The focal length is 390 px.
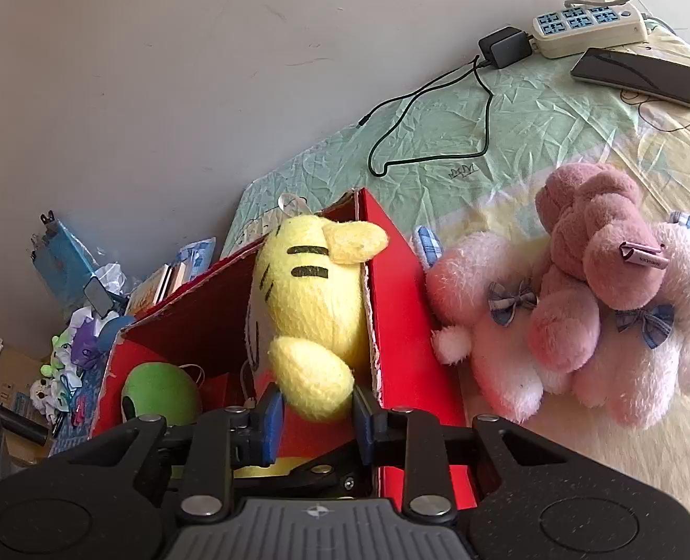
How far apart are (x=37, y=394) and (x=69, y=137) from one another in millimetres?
733

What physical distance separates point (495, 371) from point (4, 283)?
1.454m

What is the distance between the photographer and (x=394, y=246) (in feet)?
0.790

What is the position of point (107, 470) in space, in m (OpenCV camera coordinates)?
(-0.044, 0.036, 0.057)

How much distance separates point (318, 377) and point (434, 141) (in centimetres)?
39.7

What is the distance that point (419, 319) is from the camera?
0.229 metres

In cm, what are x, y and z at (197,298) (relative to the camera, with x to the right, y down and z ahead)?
(-12.3, 1.5, 31.2)

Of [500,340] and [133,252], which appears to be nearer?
[500,340]

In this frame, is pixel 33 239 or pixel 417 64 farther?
pixel 33 239

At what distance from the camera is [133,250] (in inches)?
33.17

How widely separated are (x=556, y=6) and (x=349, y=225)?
545 millimetres

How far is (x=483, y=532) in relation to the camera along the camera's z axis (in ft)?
0.156

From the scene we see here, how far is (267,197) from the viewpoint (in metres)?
0.627

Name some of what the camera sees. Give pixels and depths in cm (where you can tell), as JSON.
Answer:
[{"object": "red cardboard box", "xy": [402, 334], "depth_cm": 19.4}, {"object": "dark phone", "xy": [638, 76]}]

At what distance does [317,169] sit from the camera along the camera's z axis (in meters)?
0.580

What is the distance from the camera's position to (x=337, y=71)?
1.777ft

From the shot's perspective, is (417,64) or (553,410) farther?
(417,64)

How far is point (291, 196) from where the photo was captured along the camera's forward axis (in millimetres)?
578
